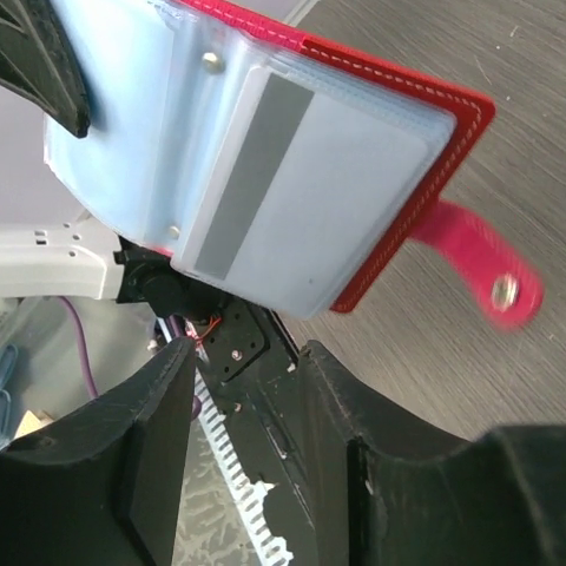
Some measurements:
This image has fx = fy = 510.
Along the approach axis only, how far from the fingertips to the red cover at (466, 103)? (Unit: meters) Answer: Roughly 0.044 meters
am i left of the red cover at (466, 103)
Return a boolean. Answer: True
